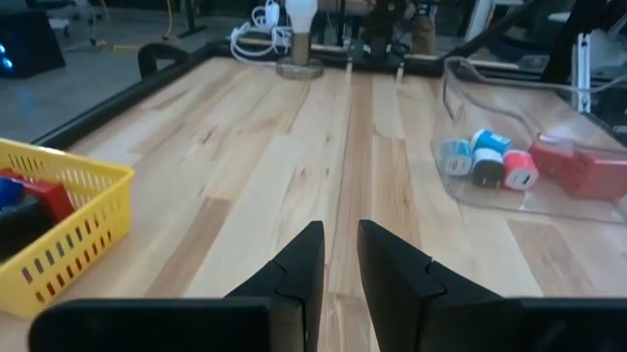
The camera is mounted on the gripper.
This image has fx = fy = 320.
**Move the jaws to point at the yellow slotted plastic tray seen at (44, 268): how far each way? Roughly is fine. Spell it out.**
left: one hundred seventy-nine millimetres / down: sixty-four millimetres

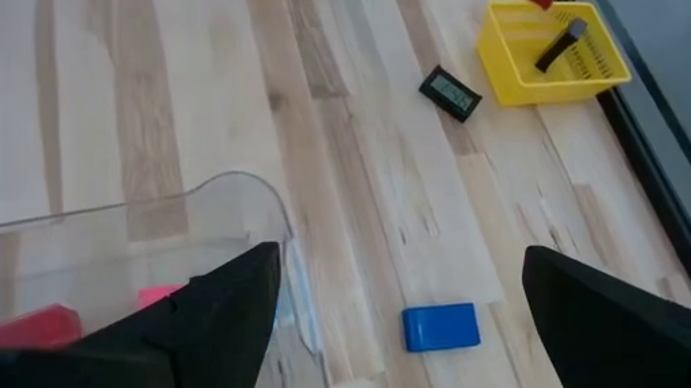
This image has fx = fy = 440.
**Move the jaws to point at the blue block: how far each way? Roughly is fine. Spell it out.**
right: fifty-six millimetres / down: one hundred eighty-three millimetres

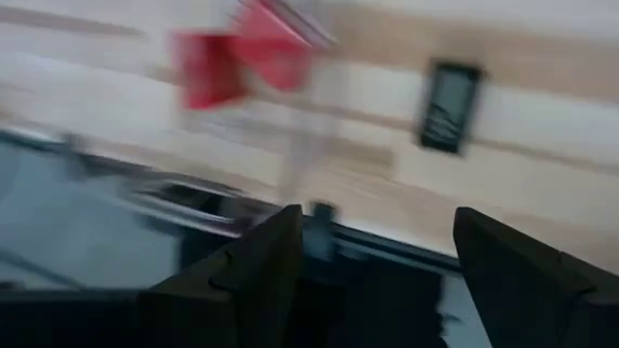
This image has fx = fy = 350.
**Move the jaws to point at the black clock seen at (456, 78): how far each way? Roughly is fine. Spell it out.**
right: sixty-three millimetres / up: twenty-five millimetres

